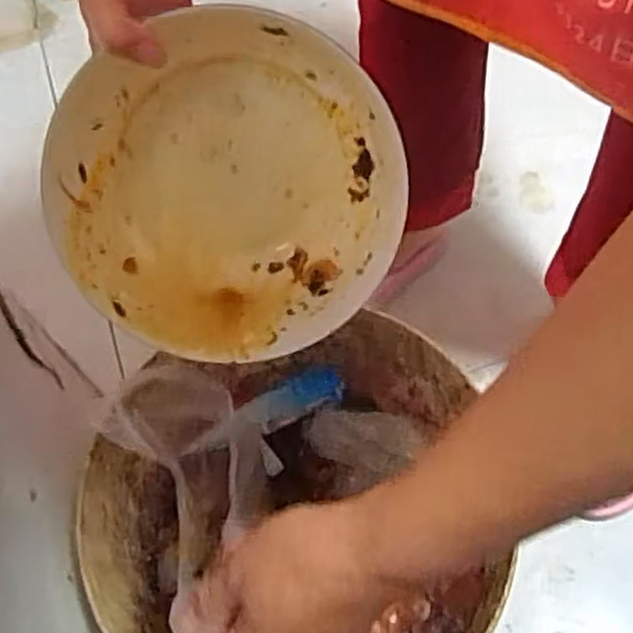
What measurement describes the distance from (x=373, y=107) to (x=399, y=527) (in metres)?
0.239

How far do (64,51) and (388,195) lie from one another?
1.071 meters

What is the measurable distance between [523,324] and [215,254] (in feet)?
1.787

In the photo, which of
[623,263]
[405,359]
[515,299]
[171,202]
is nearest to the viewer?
[623,263]

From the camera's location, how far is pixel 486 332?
938 mm

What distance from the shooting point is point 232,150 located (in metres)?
0.487

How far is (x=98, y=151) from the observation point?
1.535ft

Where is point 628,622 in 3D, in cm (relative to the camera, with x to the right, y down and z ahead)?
(32.8, 32.2, 82.2)

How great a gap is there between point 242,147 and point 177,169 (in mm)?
46

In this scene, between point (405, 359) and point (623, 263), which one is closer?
point (623, 263)

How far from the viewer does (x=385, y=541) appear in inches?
11.18

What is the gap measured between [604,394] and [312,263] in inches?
11.28

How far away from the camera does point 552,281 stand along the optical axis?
839 millimetres

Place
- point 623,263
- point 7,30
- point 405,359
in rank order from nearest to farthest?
point 623,263, point 405,359, point 7,30

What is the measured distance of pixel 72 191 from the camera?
445mm

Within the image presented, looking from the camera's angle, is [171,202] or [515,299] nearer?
[171,202]

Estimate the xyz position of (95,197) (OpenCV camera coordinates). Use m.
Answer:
(-0.138, -0.074, 0.468)

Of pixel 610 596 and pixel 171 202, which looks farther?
pixel 610 596

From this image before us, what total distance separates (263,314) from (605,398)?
0.294 metres

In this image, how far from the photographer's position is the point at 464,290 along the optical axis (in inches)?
38.79

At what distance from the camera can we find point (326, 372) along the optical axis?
64.8 centimetres

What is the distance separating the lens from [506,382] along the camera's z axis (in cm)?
26.2

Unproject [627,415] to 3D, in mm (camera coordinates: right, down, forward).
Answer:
(91, 29, 226)
